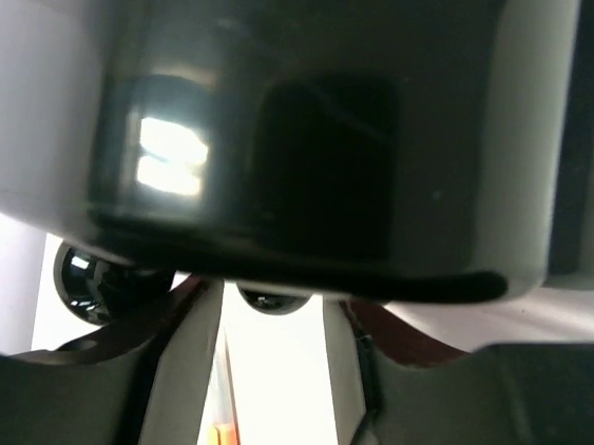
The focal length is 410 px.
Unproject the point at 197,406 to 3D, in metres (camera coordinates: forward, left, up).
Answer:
(0.108, 0.026, -0.049)

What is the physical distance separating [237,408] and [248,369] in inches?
1.25

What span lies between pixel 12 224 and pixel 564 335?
2.759ft

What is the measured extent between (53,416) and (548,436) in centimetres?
5.1

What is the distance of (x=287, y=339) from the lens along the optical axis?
27.3cm

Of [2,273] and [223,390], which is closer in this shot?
[223,390]

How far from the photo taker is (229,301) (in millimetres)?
322

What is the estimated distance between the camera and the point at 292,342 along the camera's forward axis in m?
0.270

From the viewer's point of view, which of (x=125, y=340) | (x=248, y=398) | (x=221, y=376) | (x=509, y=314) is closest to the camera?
(x=125, y=340)

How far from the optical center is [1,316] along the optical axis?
0.738m

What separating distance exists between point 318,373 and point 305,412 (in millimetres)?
27

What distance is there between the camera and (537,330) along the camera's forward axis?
17.1cm

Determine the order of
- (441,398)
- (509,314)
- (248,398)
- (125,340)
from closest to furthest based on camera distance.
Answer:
1. (441,398)
2. (125,340)
3. (509,314)
4. (248,398)

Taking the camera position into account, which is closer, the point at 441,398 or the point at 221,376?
the point at 441,398

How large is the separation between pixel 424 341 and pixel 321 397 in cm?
18.6

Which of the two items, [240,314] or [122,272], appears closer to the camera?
[122,272]

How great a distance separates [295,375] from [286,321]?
0.116 ft

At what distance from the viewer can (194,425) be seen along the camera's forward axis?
105 millimetres

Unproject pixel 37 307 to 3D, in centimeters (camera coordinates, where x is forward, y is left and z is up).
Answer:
(72.9, 46.8, -15.3)

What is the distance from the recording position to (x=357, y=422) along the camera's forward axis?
0.075m

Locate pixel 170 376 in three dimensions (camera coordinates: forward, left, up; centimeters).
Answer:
(8.2, 2.6, -3.1)

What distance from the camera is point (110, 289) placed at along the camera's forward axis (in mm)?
103

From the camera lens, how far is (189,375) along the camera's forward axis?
0.098 metres
